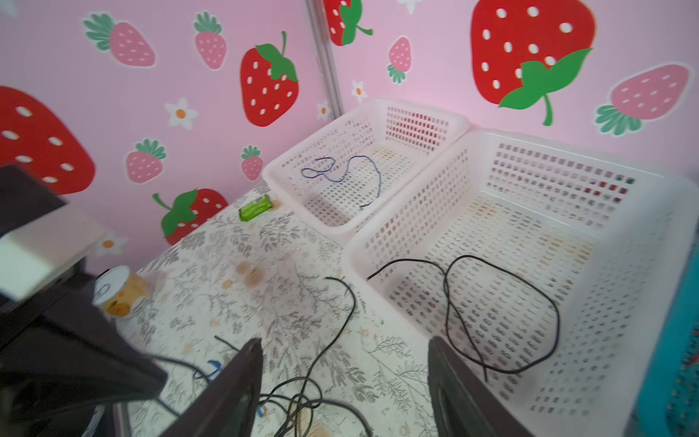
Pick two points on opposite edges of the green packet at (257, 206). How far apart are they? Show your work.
Physical span: about 7.8 cm
Opposite edges: (239, 216), (270, 199)
Apparent span = sqrt((270 - 239)^2 + (216 - 199)^2) = 35 px
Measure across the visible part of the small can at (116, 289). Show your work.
Physical span: about 9.1 cm
Opposite edges: (99, 276), (139, 307)
Apparent span = sqrt((139 - 99)^2 + (307 - 276)^2) = 51 px
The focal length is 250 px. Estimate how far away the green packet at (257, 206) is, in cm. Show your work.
Distance = focal length * physical span / apparent span = 250 * 7.8 / 35 = 55.7 cm
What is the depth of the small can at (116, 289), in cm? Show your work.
Distance = focal length * physical span / apparent span = 250 * 9.1 / 51 = 44.6 cm
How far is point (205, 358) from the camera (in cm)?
37.4
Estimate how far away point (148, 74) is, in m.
0.480
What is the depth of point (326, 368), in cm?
32.8
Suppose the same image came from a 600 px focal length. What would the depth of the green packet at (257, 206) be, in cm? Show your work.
Distance = focal length * physical span / apparent span = 600 * 7.8 / 35 = 133.7 cm
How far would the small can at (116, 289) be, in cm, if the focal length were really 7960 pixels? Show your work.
Distance = focal length * physical span / apparent span = 7960 * 9.1 / 51 = 1420.3 cm
